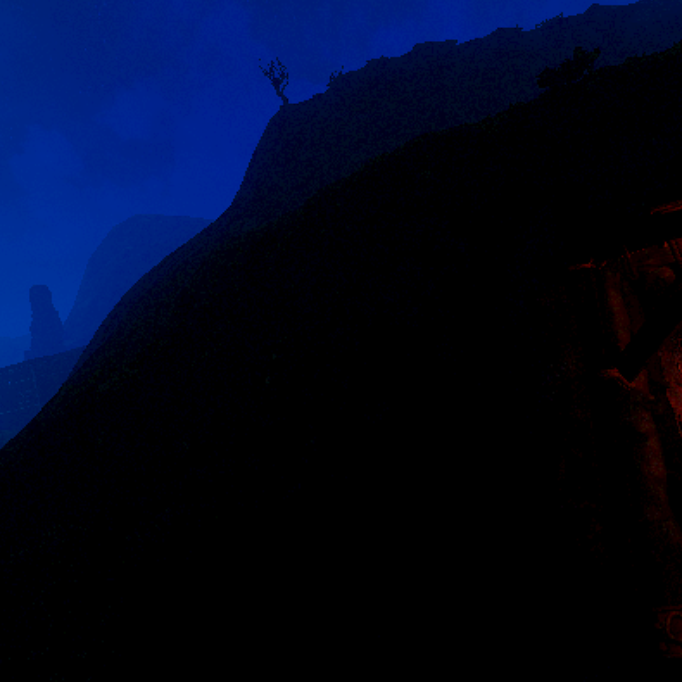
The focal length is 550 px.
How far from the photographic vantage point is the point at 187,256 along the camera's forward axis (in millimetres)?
30302

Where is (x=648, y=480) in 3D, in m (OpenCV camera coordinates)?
(3.07, 1.40, 5.28)

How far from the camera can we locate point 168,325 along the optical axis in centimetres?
1568

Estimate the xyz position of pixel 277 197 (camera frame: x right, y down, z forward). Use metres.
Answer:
(-3.56, -8.31, 32.01)

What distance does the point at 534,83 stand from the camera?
3136 cm

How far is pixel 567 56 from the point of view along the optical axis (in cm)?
3240

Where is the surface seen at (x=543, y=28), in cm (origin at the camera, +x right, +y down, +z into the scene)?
(1383, -2154, 3471)

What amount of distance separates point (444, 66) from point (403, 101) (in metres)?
3.91

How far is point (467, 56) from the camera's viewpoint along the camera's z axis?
33.7m

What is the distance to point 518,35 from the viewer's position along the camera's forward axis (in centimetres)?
3469

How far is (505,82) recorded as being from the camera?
103 ft

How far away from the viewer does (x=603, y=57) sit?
105 feet

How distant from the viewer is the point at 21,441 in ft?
43.1
